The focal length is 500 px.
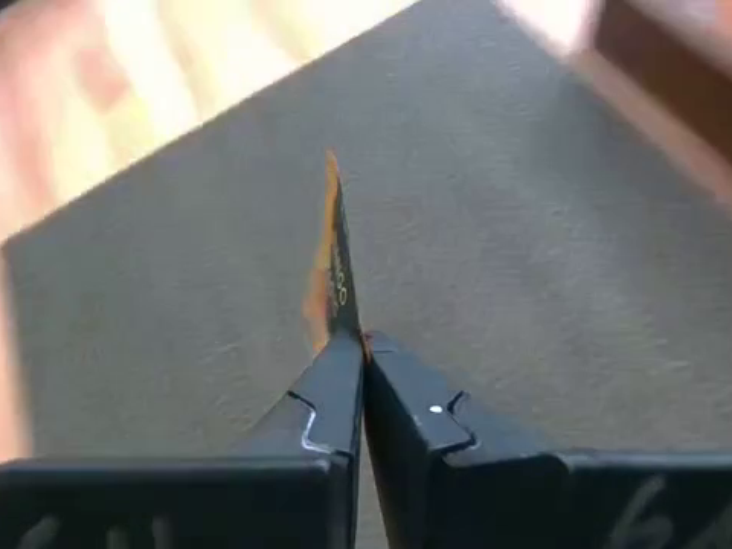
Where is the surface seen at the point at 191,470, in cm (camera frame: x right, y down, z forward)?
(-1.2, 1.4, 3.3)

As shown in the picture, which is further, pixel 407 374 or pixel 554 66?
pixel 554 66

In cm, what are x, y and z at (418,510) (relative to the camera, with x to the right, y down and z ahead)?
(0.7, 3.3, 7.0)

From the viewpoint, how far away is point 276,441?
0.060 metres

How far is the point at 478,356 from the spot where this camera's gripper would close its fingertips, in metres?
0.130

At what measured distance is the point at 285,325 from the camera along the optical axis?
0.819ft

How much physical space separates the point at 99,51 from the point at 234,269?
0.238 meters

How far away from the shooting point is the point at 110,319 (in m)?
0.269

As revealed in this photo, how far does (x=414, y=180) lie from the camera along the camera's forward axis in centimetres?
26.9

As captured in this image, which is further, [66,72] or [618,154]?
[66,72]

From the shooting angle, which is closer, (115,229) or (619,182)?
(619,182)

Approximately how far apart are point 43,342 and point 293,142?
0.187m

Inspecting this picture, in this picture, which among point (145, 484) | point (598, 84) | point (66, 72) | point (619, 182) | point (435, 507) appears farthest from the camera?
point (66, 72)

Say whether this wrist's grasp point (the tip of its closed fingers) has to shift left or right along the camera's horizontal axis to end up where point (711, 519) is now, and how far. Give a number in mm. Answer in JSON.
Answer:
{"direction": "right", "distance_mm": 24}

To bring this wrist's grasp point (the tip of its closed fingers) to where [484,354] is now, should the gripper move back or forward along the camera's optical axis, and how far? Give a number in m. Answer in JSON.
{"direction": "forward", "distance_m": 0.119}

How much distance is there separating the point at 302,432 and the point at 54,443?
25.0cm

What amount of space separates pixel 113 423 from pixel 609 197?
270mm

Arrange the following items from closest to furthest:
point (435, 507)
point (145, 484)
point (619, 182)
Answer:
point (145, 484) < point (435, 507) < point (619, 182)

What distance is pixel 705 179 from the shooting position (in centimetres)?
24.3

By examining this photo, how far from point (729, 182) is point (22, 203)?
0.407 meters

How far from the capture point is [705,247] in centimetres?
23.1

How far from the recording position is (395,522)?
8.2 centimetres

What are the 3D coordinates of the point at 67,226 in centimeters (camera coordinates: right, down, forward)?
(-19.1, -3.1, 30.2)

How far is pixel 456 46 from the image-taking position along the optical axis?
0.301m

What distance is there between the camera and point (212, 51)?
1.116ft

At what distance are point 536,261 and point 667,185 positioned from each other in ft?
0.233

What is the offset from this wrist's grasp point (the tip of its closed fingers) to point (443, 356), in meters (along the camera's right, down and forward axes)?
(0.034, 0.019, 0.121)
